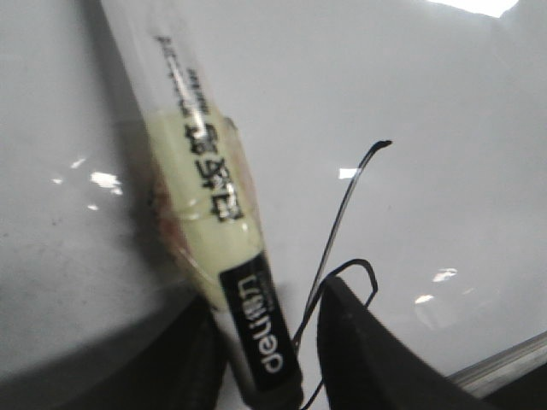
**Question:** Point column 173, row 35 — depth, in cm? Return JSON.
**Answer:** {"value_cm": 8.7}

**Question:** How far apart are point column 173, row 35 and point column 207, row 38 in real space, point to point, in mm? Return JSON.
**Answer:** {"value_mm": 32}

